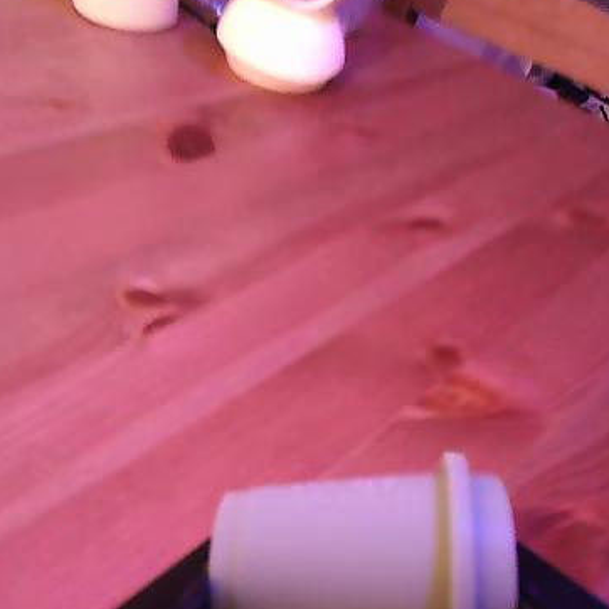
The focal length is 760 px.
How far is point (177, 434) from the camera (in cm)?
26.3
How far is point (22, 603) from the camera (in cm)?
21.0
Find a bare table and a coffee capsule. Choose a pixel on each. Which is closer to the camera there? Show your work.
Bare table: pixel (285, 246), depth ≈ 36.1 cm
Coffee capsule: pixel (362, 579), depth ≈ 10.3 cm
Comparison: 10.3 < 36.1
Answer: coffee capsule
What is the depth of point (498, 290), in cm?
37.2
